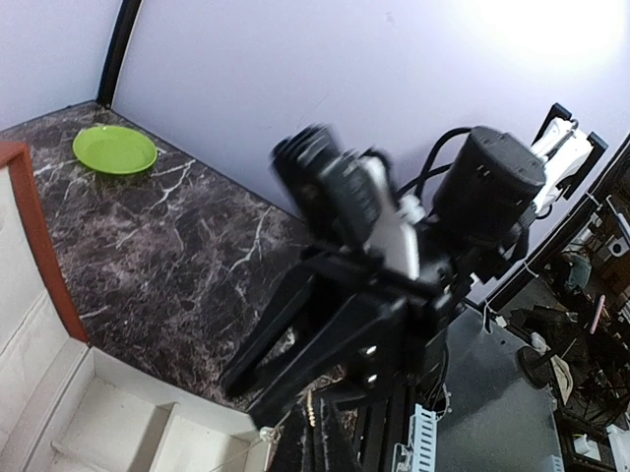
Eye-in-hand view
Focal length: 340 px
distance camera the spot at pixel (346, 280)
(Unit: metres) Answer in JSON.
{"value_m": 0.173}
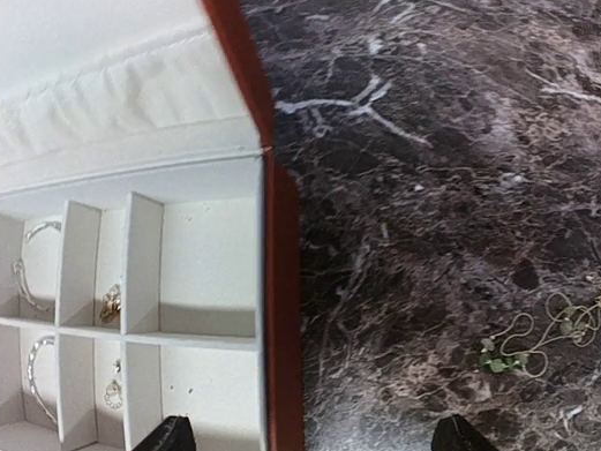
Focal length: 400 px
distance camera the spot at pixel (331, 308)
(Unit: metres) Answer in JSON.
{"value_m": 0.211}
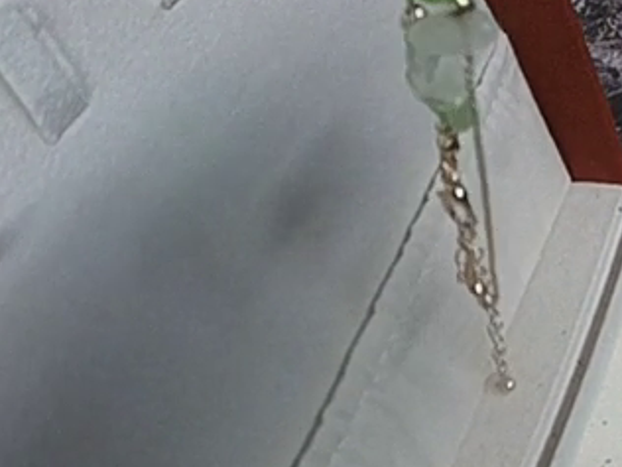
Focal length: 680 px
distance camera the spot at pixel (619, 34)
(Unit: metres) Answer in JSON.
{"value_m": 0.306}
